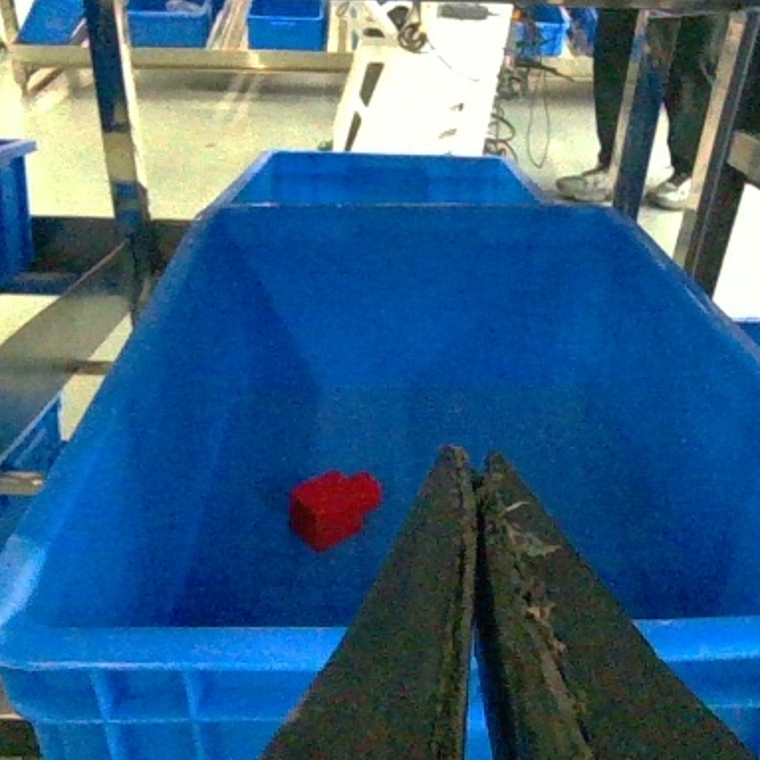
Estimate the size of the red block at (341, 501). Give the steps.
Real size ≈ 6.4 cm
Edges: (293, 528), (378, 481)
Apparent size = √((378 − 293)² + (528 − 481)²) = 97 px
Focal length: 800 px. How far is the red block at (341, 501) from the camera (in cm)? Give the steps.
Distance from the camera = focal length × real size / apparent size = 800 × 6.4 / 97 = 52.8 cm
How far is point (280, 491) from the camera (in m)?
0.554
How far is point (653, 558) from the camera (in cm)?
50.3
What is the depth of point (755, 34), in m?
0.923
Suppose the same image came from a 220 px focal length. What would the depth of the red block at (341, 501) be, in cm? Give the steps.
Distance from the camera = focal length × real size / apparent size = 220 × 6.4 / 97 = 14.5 cm
